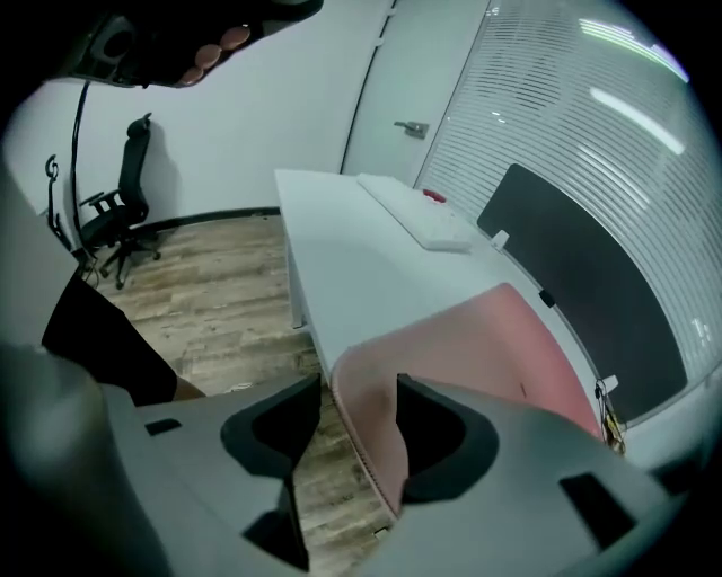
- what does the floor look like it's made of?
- wood or wood-look planks
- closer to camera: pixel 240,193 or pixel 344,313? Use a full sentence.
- Of pixel 240,193 and pixel 344,313, the camera is closer to pixel 344,313.
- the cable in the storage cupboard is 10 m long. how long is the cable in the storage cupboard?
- 10 m
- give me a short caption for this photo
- gripper's view of an office desk
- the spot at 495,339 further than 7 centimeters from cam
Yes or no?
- Yes.
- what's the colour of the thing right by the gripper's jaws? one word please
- pink
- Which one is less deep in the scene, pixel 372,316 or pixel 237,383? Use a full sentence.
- The nearer to the camera, of pixel 372,316 and pixel 237,383, is pixel 372,316.
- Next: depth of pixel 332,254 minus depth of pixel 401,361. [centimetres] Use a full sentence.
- Relative to pixel 401,361, pixel 332,254 is further back by 6.7 centimeters.
